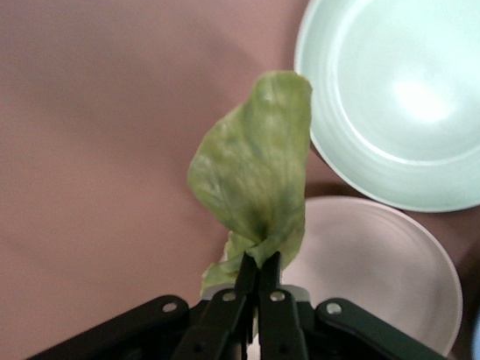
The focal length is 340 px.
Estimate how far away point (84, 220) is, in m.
0.296
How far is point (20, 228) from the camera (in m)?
0.301
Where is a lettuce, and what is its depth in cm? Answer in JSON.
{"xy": [246, 175], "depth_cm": 14.6}
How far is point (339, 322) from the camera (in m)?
0.103
